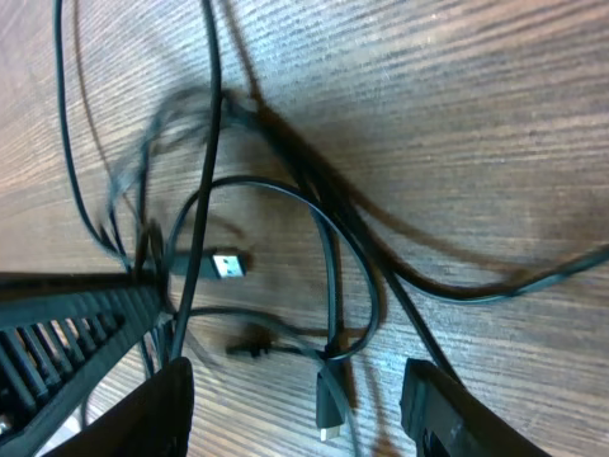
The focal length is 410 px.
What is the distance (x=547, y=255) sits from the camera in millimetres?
111

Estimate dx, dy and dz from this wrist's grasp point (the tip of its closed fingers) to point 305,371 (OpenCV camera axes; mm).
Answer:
(1, 29, 89)

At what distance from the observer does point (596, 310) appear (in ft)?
0.35

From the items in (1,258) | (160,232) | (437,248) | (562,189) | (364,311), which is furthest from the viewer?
(1,258)

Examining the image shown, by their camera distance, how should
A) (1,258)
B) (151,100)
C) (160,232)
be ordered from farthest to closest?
(1,258), (160,232), (151,100)

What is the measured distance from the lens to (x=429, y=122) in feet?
0.39

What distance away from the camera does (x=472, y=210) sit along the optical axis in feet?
0.39

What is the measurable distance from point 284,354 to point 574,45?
0.512ft

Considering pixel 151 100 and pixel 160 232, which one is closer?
pixel 151 100

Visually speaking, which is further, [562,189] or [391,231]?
[391,231]

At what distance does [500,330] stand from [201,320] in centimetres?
15.5

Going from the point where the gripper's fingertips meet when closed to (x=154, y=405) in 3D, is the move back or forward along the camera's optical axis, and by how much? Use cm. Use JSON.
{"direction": "back", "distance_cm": 2.4}

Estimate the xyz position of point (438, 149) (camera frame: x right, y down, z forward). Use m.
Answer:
(0.039, -0.023, 0.121)

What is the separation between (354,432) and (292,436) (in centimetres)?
4.2

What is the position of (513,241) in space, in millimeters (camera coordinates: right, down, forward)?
(59, 4, 115)

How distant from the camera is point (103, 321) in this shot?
15.8 centimetres

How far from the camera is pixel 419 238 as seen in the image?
133 mm

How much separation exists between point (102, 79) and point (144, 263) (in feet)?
0.35

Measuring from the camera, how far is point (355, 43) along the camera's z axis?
0.418ft

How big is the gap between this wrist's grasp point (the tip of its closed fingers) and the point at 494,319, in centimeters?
6.6

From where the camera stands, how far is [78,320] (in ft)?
0.49

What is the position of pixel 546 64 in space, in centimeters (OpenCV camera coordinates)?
(5.9, -4.0, 9.9)

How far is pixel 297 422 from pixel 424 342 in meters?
0.09

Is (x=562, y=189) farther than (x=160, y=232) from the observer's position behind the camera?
No

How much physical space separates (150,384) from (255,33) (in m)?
0.12

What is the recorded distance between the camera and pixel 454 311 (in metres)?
0.13

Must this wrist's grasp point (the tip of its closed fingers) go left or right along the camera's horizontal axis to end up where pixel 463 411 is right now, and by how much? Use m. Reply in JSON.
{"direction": "right", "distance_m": 0.027}
